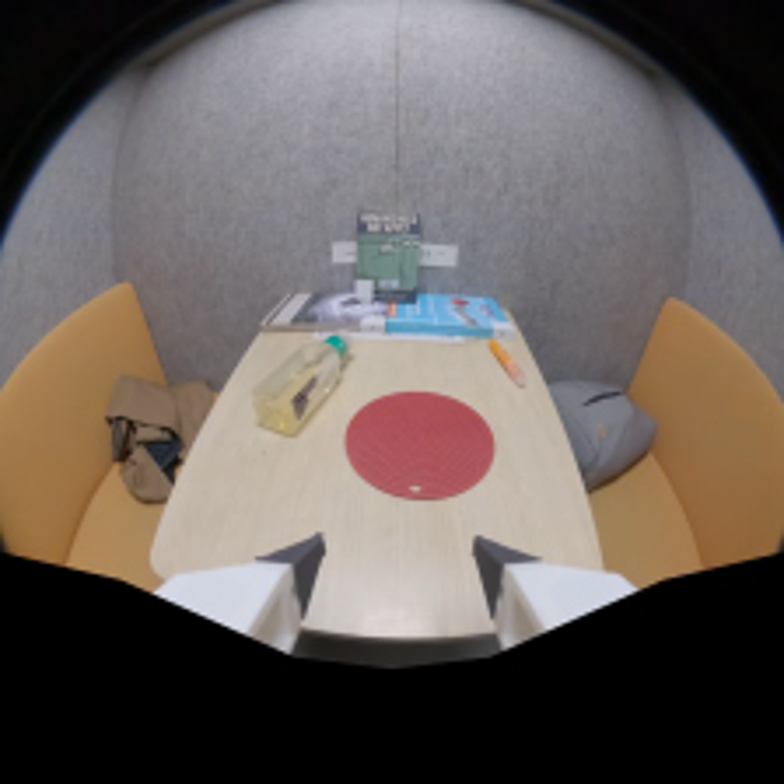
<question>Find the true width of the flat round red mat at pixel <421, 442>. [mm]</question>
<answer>Close to 166 millimeters.</answer>
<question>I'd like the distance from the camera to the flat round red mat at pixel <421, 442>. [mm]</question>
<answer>That's 347 millimeters.</answer>
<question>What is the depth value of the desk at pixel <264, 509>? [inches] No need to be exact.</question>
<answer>The camera is 11 inches from the desk at pixel <264, 509>.</answer>
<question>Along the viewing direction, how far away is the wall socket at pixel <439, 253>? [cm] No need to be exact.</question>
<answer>I'd say 65 centimeters.</answer>
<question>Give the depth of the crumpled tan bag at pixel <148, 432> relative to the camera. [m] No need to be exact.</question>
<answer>Roughly 0.60 meters.</answer>
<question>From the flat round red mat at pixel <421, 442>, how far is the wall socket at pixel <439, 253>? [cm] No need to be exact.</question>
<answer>The distance is about 50 centimeters.</answer>
